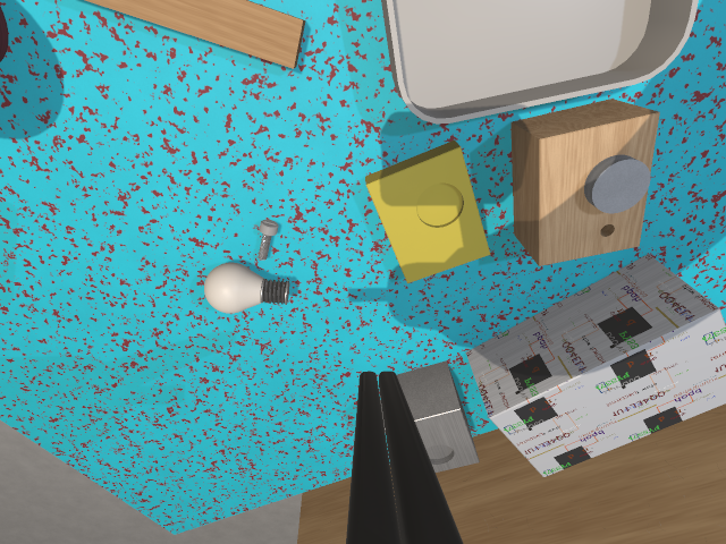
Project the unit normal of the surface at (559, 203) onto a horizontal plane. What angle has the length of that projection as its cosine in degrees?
Approximately 90°.
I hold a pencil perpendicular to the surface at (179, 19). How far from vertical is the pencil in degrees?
Approximately 0°.
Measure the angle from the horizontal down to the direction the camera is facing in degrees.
Approximately 59°.
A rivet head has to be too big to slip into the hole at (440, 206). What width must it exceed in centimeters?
Approximately 2.9 cm.
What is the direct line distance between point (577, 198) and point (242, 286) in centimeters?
Approximately 20.2 cm.
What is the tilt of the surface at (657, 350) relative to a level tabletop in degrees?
Approximately 0°.
